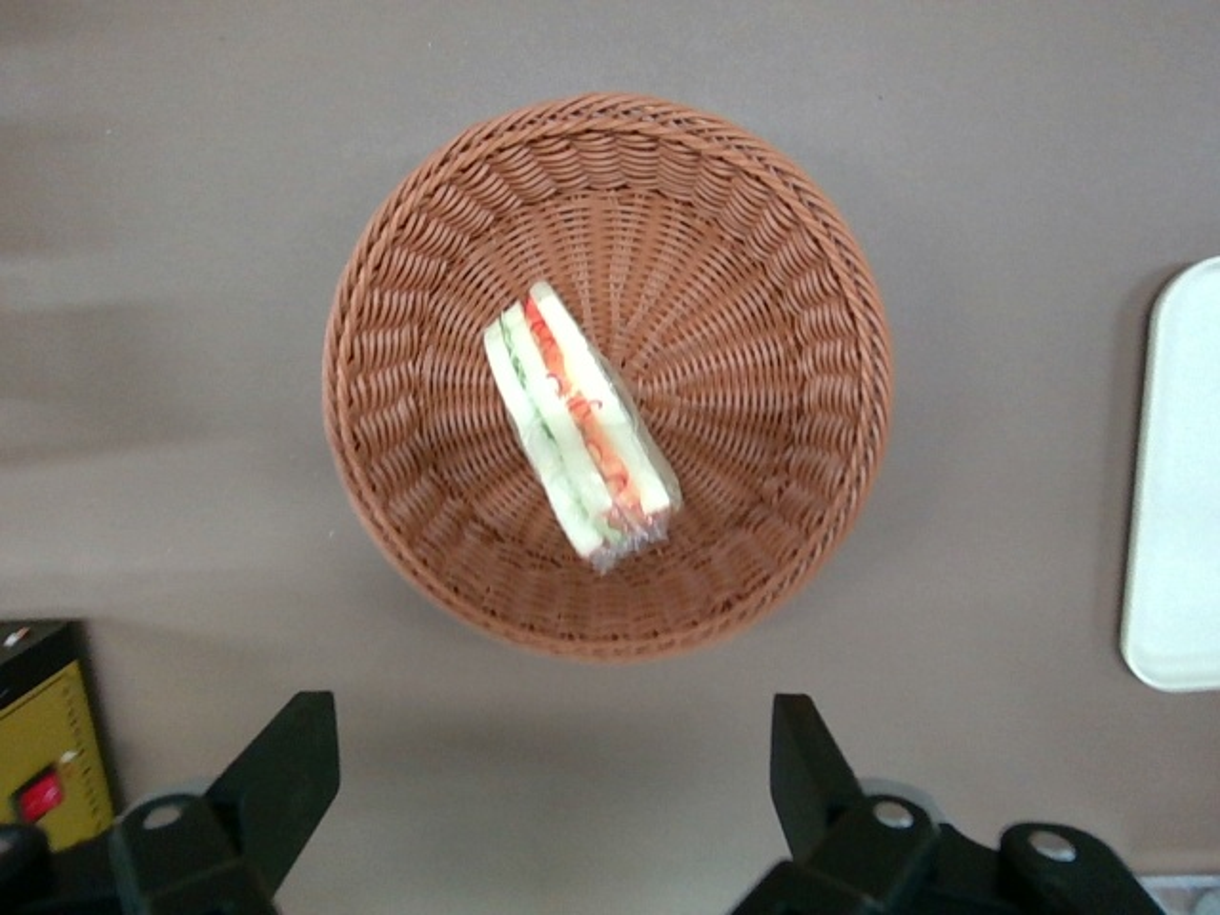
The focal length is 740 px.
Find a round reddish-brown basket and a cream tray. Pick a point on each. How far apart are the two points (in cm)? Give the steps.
Round reddish-brown basket: pixel (422, 246), depth ~ 38.3 cm
Cream tray: pixel (1177, 496), depth ~ 44.4 cm
Difference across the image ~ 45.9 cm
Depth difference = 44.4 - 38.3 = 6.1 cm
Distance = sqrt(difference across the image**2 + depth difference**2) = sqrt(45.9**2 + 6.1**2) = 46.3 cm
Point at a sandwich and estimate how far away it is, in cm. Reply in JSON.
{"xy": [576, 431], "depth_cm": 34.2}
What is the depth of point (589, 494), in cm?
32.4
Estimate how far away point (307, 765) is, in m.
0.134
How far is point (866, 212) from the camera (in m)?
0.408
